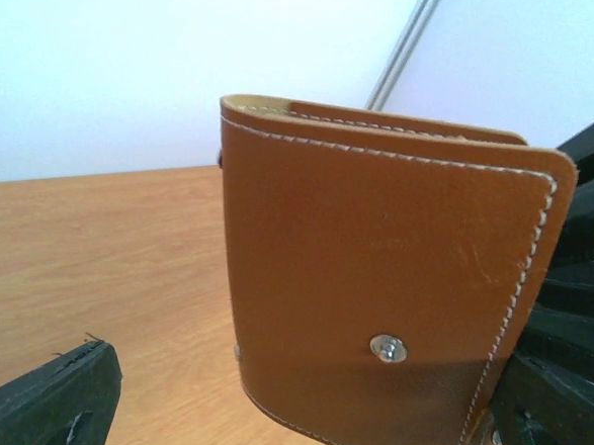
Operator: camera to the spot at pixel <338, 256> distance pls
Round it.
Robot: about 9 centimetres
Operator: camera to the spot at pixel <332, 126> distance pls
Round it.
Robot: about 8 centimetres
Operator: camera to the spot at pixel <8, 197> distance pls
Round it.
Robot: about 51 centimetres
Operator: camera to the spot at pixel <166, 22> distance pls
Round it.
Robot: about 52 centimetres
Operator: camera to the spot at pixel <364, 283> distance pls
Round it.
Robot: about 9 centimetres
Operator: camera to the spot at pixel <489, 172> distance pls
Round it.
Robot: about 7 centimetres
